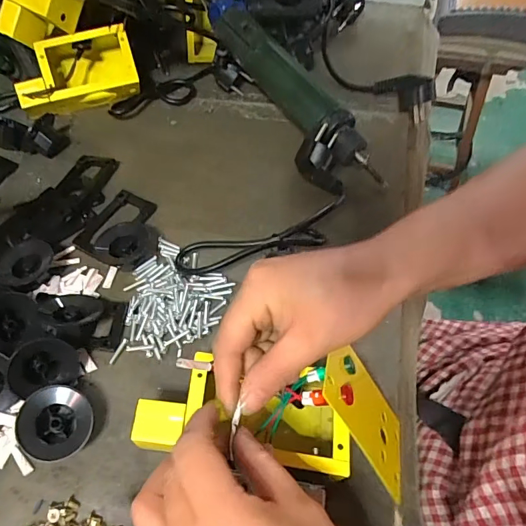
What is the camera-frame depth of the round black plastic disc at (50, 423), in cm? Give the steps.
Opposite edges: (15, 423), (94, 423)
True span parallel to the image plane ≈ 5.4 cm
Apparent span = 94 - 15 = 79 px
Focal length ≈ 430 px
Depth = focal length * true span / apparent span = 430 * 5.4 / 79 = 29.4 cm
